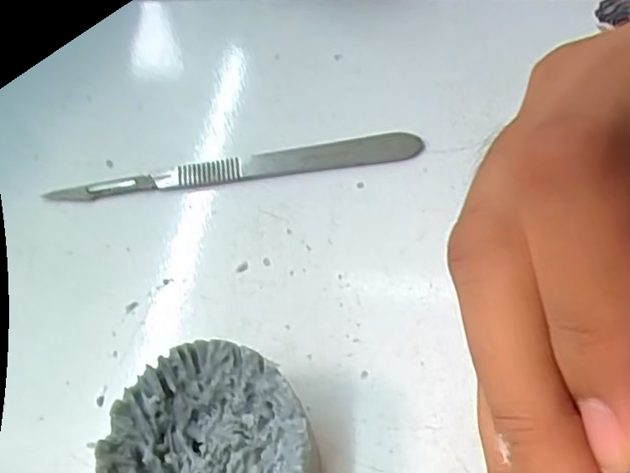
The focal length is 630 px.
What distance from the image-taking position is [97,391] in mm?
190

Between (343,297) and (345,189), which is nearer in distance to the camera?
(343,297)

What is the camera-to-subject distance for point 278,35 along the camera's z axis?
341 millimetres

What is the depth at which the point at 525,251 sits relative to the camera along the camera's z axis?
94 mm

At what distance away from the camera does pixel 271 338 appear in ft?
0.646

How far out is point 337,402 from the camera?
18.4cm

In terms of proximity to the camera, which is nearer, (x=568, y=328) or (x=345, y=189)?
(x=568, y=328)

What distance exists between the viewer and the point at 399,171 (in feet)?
0.768

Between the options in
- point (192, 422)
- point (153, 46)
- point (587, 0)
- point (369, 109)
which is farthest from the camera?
point (153, 46)

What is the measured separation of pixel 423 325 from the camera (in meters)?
0.197

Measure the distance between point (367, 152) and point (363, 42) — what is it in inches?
4.64

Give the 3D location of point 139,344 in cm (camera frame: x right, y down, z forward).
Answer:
(-5.5, 3.4, 19.9)

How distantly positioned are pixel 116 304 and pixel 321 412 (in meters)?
0.077

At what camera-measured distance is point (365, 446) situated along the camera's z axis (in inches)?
6.94

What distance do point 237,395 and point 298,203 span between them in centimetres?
8.1

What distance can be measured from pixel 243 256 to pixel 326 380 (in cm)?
5.3

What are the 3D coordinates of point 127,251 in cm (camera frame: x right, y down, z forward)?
(-6.5, 0.5, 22.0)

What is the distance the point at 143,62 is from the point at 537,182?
1.990ft

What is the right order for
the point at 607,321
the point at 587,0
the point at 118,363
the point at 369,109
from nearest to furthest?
the point at 607,321 → the point at 118,363 → the point at 587,0 → the point at 369,109

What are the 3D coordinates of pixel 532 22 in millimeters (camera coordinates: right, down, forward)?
(104, -103, 302)

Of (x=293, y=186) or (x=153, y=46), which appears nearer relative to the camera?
(x=293, y=186)

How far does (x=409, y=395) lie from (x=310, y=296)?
45 mm

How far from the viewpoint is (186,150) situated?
741 mm
